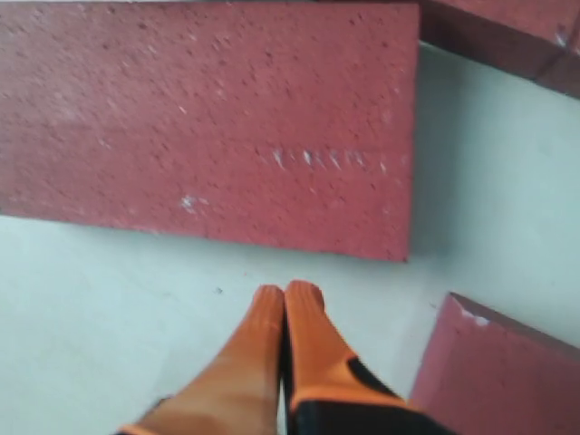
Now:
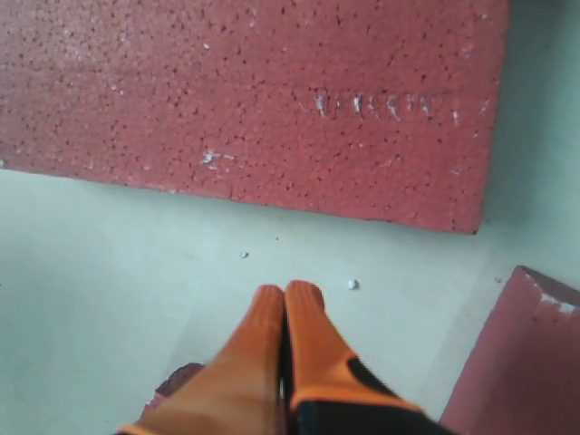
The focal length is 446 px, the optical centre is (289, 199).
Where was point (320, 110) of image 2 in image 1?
[278, 161]
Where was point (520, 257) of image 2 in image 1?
[448, 285]
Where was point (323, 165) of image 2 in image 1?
[283, 207]
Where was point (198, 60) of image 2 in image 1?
[176, 120]
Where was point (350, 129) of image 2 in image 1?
[302, 177]
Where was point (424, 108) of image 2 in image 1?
[359, 160]
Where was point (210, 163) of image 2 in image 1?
[188, 207]
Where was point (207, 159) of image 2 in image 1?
[186, 204]
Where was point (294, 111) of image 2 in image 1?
[257, 163]
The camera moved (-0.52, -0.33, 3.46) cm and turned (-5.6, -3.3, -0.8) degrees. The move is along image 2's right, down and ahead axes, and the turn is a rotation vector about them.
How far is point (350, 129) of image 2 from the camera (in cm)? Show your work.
Match in image 1: (302, 177)
Lens distortion: small
Without the rotation = (302, 177) rotated by (5.6, 3.3, 0.8) degrees = (329, 133)
Disparity in x = 329 - 350 = -21 px
Pixels from centre = 329 - 289 = 40 px
Depth = (focal length × move right - pixels from centre × move ahead) / disparity = (446 × (-0.52) - 40 × 3.46) / (-21) = (-231.92 - 138.4) / (-21) = -370.32 / (-21) = 17.6 cm
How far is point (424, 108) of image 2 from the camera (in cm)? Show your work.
Match in image 1: (359, 160)
Lens distortion: small
Without the rotation = (359, 160) rotated by (5.6, 3.3, 0.8) degrees = (388, 116)
Disparity in x = 388 - 424 = -36 px
Pixels from centre = 388 - 289 = 99 px
Depth = (focal length × move right - pixels from centre × move ahead) / disparity = (446 × (-0.52) - 99 × 3.46) / (-36) = (-231.92 - 342.54) / (-36) = -574.46 / (-36) = 16.0 cm
